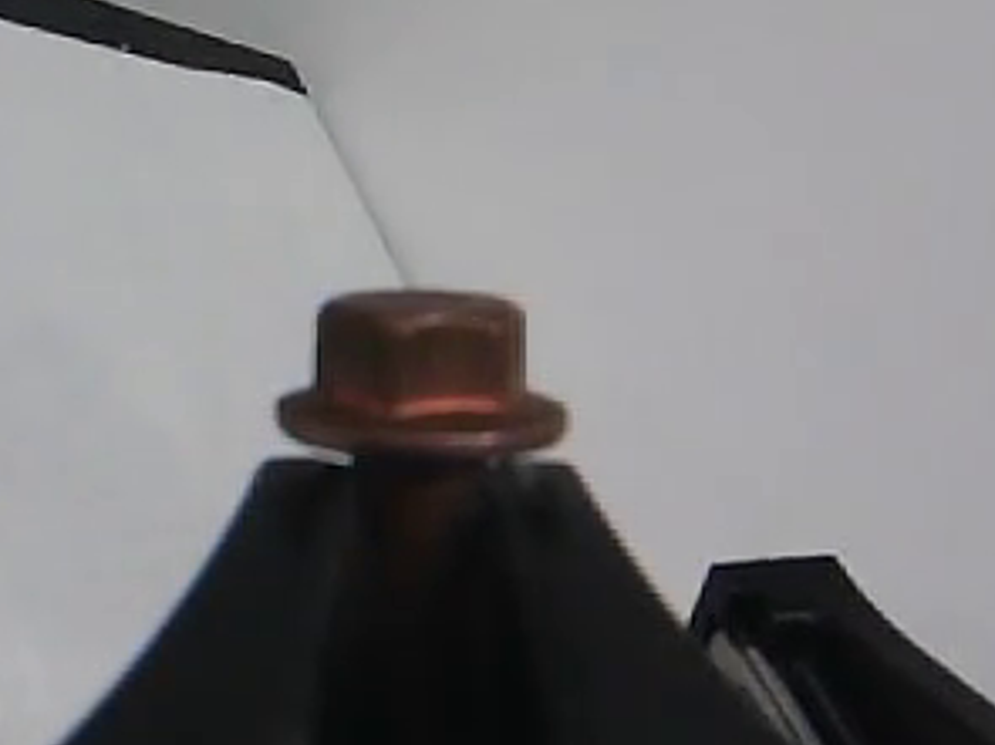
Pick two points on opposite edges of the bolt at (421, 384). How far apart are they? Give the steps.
Physical size ~ 1.0 cm
Edge pixels: (421, 291), (421, 453)
Size in the image = 453 - 291 = 162 px
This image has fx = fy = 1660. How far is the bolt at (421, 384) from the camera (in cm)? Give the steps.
Distance = focal length * physical size / size in the image = 1660 * 1.0 / 162 = 10.2 cm
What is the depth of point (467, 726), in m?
0.108
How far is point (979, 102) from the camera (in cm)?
72.7
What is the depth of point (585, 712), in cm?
8.3
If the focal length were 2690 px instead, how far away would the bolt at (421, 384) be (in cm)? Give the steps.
Distance = focal length * physical size / size in the image = 2690 * 1.0 / 162 = 16.6 cm
